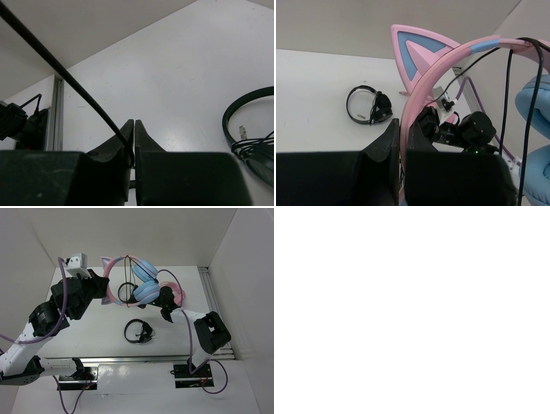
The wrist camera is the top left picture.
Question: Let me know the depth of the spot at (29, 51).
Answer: 0.607 metres or so.

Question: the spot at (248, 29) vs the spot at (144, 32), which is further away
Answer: It would be the spot at (144, 32).

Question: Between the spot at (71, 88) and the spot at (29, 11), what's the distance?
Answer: About 0.270 metres, straight-line.

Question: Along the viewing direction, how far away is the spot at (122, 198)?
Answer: About 0.077 metres from the camera.

